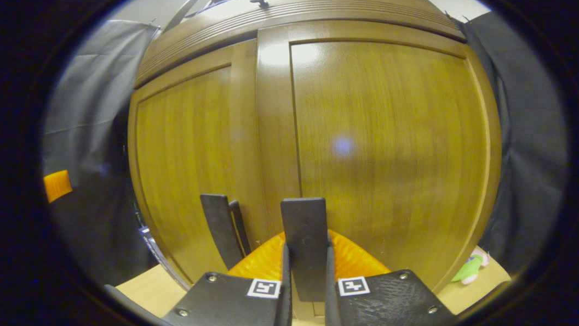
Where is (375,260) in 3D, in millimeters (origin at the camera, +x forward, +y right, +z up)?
(85, 52, -71)

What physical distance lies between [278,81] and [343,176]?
0.384 feet

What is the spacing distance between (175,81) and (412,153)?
0.992ft

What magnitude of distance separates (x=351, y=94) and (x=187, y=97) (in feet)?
0.629

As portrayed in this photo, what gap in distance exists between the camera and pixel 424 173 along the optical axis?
0.443 ft

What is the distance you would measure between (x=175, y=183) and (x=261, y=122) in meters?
0.155

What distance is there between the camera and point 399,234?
0.485ft

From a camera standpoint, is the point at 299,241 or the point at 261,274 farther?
the point at 299,241

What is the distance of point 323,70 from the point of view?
0.141 metres

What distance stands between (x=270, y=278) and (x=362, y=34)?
0.782ft

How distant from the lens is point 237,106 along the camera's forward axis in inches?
6.42

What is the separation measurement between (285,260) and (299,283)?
45 millimetres

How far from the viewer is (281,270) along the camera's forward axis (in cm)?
8.6

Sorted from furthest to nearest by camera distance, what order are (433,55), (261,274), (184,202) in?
(184,202)
(433,55)
(261,274)

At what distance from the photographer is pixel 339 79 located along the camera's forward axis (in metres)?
0.140

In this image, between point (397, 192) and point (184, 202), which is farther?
point (184, 202)

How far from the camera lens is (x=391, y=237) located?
150 mm

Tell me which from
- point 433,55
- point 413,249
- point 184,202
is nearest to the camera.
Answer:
point 433,55

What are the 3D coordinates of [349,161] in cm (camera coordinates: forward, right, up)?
(15.0, 5.3, 0.1)

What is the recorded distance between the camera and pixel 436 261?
0.139 meters

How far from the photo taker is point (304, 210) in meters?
0.115

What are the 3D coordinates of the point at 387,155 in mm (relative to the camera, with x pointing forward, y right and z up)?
(142, 88, 8)
